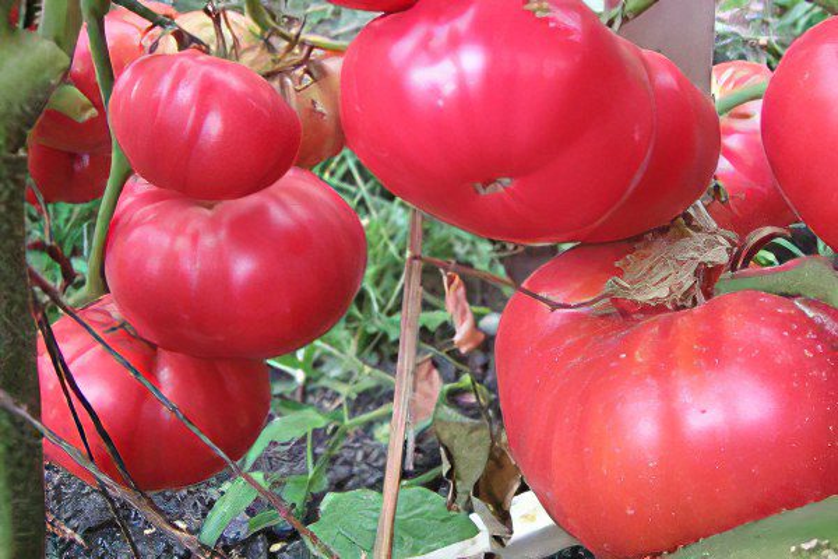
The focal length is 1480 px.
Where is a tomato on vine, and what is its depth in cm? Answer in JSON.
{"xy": [141, 414], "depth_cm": 60.4}
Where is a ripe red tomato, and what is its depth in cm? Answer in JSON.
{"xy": [236, 266], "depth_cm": 56.6}
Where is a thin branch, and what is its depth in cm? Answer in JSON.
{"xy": [506, 282], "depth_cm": 51.5}
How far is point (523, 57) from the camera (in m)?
0.451
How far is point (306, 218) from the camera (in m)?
0.580
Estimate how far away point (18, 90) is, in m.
0.466
